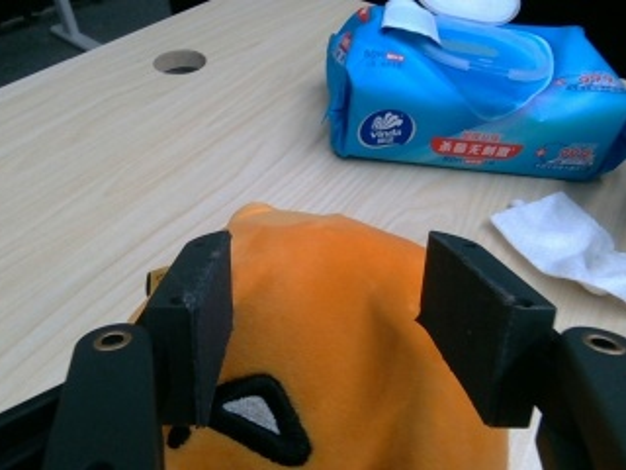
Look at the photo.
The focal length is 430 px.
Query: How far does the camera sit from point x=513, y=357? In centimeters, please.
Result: Depth: 7 cm.
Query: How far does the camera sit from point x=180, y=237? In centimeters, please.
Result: Depth: 25 cm.
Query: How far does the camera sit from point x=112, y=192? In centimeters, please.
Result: Depth: 28 cm.
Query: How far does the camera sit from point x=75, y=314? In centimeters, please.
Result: Depth: 22 cm.
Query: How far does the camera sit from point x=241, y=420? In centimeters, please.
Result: Depth: 7 cm.
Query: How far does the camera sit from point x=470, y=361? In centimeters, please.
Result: Depth: 8 cm.
